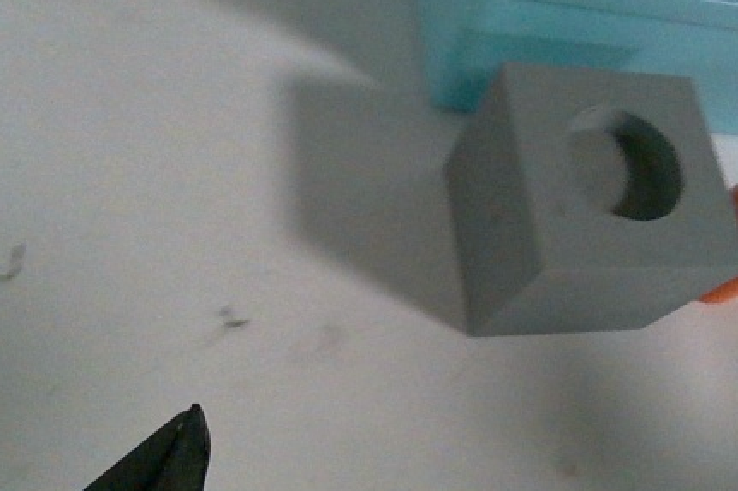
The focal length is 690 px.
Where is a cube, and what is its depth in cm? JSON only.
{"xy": [595, 221], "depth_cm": 24.2}
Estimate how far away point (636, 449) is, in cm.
30.5
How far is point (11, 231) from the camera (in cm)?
27.7
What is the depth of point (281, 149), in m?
0.321
